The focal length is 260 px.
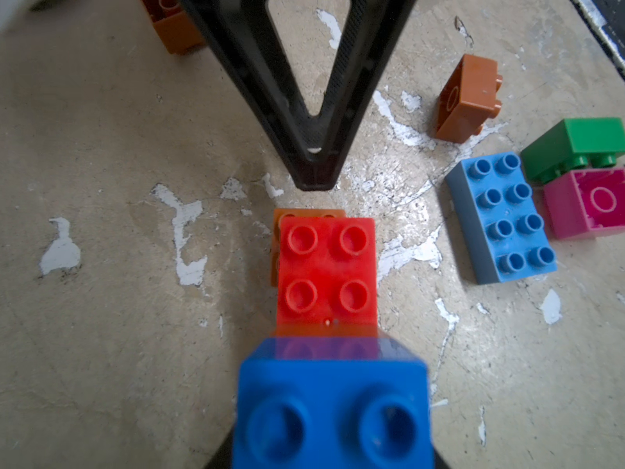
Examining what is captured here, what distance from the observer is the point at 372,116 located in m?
0.169

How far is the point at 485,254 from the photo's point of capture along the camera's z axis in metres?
0.132

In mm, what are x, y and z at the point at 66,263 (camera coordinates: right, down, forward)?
(-134, 15, 153)

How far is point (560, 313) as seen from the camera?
137 mm

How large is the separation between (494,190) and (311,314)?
4.56 inches

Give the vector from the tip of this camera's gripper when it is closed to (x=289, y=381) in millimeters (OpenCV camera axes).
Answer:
(-10, -26, -51)

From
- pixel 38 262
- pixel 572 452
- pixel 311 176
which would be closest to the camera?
pixel 311 176

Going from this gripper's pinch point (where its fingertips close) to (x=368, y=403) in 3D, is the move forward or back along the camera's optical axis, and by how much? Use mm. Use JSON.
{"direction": "back", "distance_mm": 48}

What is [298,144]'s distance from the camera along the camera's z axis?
0.093 meters

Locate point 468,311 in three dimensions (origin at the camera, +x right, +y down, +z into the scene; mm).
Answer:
(86, 40, 139)

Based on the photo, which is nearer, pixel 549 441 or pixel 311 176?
pixel 311 176

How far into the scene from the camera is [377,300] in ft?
0.466

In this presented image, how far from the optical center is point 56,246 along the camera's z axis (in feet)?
0.510

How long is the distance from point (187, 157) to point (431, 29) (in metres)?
0.190

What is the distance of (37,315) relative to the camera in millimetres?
147

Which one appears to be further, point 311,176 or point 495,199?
point 495,199

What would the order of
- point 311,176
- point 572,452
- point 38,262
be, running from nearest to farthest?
point 311,176
point 572,452
point 38,262

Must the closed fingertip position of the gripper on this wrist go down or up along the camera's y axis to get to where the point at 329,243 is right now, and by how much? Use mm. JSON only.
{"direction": "up", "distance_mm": 46}

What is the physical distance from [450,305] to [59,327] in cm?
20.7

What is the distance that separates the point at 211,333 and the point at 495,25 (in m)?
0.273

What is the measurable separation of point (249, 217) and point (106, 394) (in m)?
0.107

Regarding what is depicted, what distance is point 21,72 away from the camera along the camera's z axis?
0.603 ft

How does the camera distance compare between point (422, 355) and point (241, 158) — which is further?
point (241, 158)

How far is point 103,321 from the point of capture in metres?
0.145

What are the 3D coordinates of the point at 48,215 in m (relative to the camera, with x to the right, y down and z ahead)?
(-0.151, -0.010, 0.160)

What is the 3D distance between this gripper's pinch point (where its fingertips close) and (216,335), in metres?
0.072

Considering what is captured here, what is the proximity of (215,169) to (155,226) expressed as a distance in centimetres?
4.5
